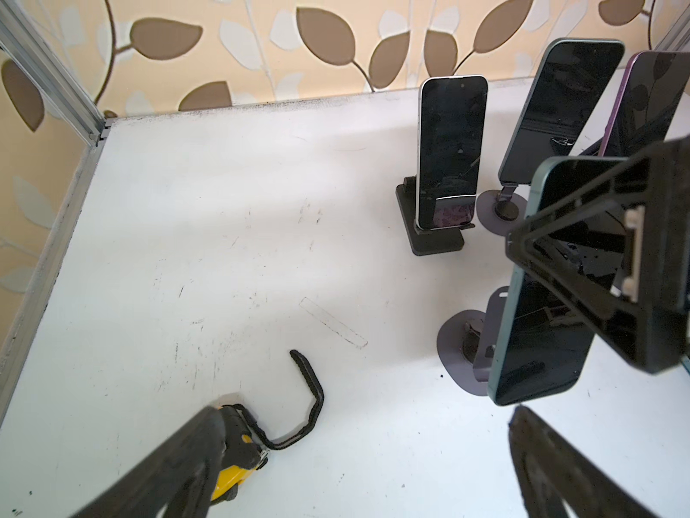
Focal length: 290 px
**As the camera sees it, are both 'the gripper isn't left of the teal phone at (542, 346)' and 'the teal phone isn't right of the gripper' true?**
no

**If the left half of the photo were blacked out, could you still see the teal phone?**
yes

